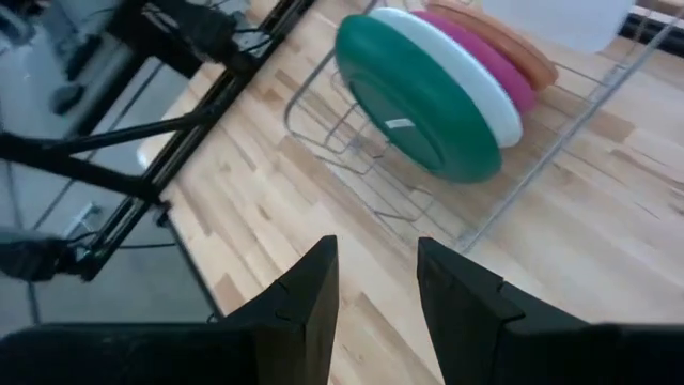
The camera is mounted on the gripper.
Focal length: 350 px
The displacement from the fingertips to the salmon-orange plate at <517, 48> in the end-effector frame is 16.9 centimetres right, 7.3 centimetres up and 29.3 centimetres forward.
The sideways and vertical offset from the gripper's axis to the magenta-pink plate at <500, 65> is 14.4 centimetres right and 5.6 centimetres up.
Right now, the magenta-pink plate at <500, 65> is 31.1 centimetres from the gripper tips.
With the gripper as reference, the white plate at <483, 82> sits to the right.
